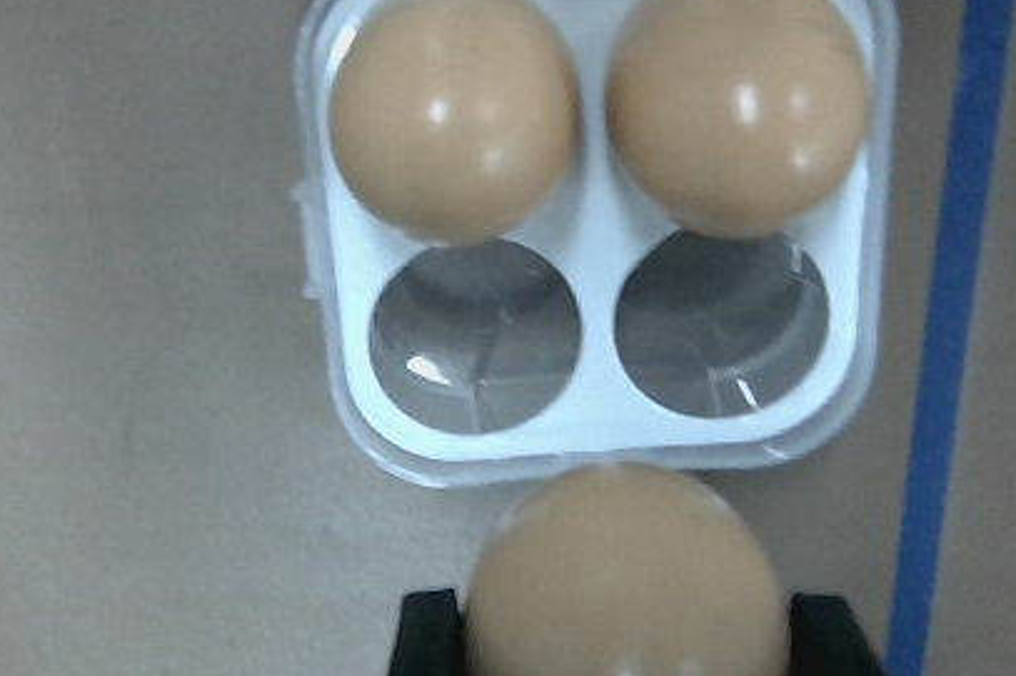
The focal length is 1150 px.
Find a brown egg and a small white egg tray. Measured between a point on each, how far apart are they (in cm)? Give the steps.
Brown egg: at (630, 642), depth ≈ 12.9 cm
Small white egg tray: at (592, 437), depth ≈ 22.5 cm
Gap in the image plane ≈ 1.1 cm
Depth gap = 22.5 − 12.9 = 9.6 cm
Straight-line distance = √(gap in the image plane² + depth gap²) = √(1.1² + 9.6²) = 9.7 cm
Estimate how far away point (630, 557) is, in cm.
13.5
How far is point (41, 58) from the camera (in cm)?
22.6
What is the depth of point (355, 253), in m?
0.21
